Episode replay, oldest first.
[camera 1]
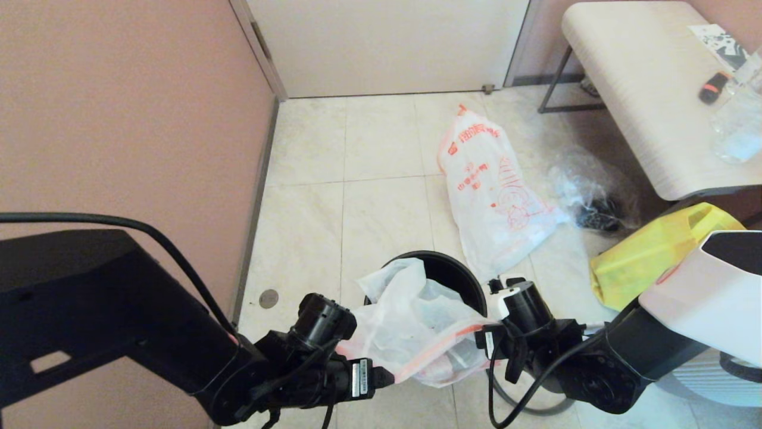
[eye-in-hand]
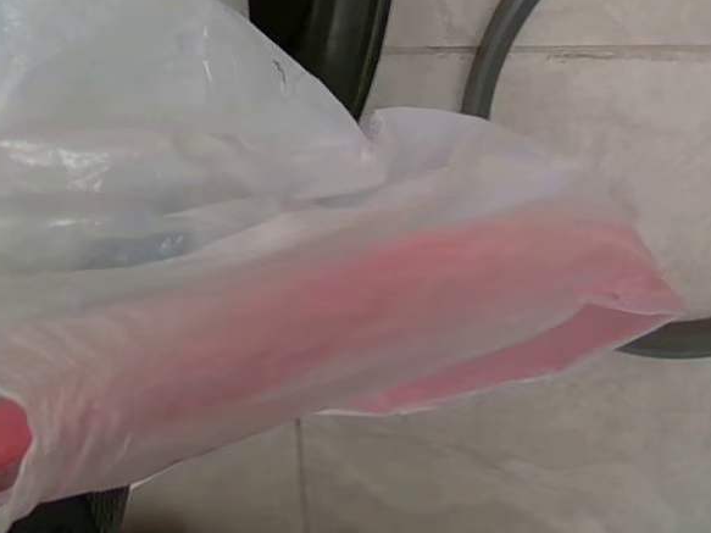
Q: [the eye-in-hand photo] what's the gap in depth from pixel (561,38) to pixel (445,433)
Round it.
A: About 9 cm
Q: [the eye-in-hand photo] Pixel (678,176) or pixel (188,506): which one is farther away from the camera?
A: Pixel (188,506)
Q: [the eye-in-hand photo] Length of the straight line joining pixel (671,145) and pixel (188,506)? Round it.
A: About 36 cm
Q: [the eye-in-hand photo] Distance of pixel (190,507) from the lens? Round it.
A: About 50 cm
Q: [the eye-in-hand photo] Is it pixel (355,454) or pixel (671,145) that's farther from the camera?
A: Pixel (355,454)
